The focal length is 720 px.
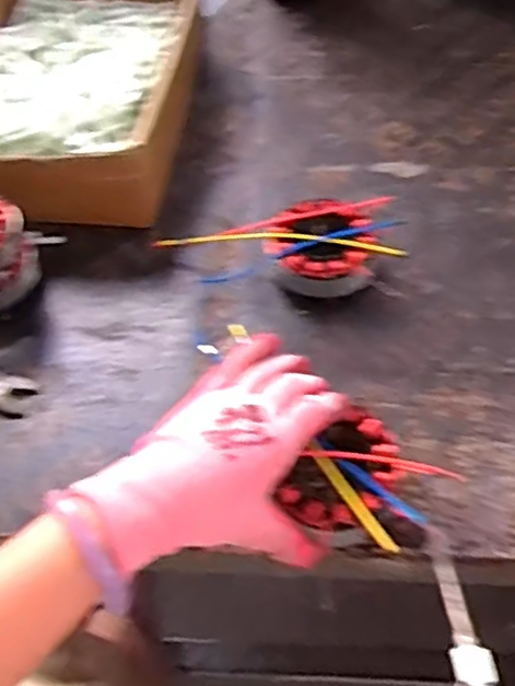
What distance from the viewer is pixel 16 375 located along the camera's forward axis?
1.838 feet

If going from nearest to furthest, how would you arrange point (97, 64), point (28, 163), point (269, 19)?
point (28, 163) < point (97, 64) < point (269, 19)

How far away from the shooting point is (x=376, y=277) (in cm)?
56.6

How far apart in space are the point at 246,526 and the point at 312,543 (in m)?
0.051

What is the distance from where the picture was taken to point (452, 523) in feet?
1.550

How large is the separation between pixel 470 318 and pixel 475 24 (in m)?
0.436

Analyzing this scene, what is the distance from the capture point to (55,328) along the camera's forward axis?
0.597 m

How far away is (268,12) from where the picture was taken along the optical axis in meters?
0.836

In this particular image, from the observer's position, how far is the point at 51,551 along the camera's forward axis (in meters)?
0.358

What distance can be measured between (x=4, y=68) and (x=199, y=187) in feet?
0.789

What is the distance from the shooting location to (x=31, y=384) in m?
0.557

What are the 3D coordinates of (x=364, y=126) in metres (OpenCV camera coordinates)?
(0.111, -0.225, 0.712)

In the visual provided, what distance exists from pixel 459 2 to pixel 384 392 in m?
0.555

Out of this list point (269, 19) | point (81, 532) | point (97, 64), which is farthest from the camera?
point (269, 19)

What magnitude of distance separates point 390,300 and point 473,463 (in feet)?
0.449

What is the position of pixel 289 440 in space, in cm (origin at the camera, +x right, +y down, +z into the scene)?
(1.8, 5.2, 42.1)

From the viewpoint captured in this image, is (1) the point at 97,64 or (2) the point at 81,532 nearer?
(2) the point at 81,532

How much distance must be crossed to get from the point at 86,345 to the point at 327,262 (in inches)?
7.91

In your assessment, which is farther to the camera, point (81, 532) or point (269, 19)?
point (269, 19)

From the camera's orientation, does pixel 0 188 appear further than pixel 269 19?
No

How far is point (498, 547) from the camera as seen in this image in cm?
46.4

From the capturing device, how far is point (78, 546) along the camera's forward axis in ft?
1.188

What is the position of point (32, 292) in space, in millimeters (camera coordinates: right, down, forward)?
(-192, -47, 615)
